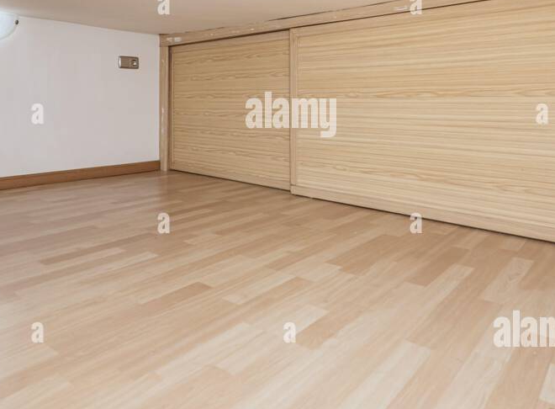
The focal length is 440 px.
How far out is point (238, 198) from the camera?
4.50 meters

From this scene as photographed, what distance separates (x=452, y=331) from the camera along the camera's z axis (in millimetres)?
1848

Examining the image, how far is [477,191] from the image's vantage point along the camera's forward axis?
11.0 feet

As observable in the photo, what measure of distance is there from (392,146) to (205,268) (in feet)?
6.97

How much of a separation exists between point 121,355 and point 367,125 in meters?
2.98

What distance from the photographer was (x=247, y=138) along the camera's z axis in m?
5.20

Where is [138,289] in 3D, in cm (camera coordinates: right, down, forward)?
(-68, 40, 225)

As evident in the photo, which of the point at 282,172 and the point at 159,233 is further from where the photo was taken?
the point at 282,172

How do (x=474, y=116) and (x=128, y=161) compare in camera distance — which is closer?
(x=474, y=116)

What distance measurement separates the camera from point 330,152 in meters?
4.35

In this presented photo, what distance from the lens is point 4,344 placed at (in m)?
1.77

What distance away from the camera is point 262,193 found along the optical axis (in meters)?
4.73

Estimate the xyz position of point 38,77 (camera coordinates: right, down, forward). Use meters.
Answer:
(-2.72, -1.48, 4.96)

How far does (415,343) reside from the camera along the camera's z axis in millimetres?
1754

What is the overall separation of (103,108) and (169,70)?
1.08 meters

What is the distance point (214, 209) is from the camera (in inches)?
158

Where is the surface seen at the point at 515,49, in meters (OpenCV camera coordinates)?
(1.71, -1.12, 3.00)

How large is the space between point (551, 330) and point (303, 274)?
45.8 inches

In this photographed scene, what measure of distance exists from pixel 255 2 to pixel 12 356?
3.25 m

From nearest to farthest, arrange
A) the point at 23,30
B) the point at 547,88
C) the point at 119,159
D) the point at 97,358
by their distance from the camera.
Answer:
the point at 97,358 → the point at 547,88 → the point at 23,30 → the point at 119,159

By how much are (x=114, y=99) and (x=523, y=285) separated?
16.8 ft

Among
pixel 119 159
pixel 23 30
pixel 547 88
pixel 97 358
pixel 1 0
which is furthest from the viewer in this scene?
pixel 119 159
